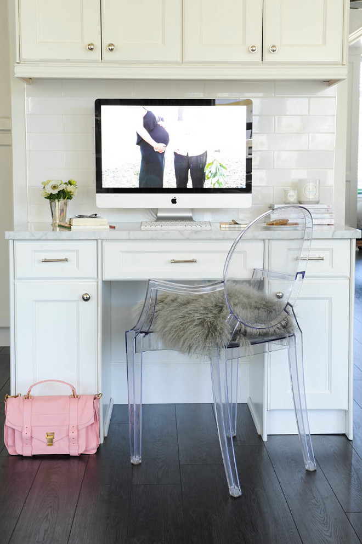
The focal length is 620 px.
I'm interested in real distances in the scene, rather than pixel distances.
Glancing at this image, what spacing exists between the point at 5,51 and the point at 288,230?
2.49 meters

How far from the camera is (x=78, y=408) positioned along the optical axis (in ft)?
7.82

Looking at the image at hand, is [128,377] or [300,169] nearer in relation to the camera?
[128,377]

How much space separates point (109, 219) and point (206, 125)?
640 millimetres

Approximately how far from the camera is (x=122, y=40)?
264cm

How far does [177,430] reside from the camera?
267cm

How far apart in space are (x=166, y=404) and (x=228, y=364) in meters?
0.65

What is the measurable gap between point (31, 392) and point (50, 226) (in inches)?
29.6

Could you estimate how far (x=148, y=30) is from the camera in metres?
2.63

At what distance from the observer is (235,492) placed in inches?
81.4

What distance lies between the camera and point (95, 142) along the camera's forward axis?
288cm

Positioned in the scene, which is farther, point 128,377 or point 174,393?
point 174,393

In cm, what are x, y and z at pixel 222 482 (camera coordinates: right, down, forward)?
(15, 74, 218)

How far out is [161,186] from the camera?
287 cm

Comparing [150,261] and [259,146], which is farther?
[259,146]

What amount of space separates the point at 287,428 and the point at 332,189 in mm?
1162

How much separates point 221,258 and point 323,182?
0.81 meters

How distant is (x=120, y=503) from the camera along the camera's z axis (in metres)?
2.02

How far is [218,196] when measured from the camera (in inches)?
113

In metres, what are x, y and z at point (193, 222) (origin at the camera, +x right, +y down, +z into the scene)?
(0.06, -0.22, 2.73)

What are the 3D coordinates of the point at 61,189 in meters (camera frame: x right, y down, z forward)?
(-0.53, -0.37, 2.74)
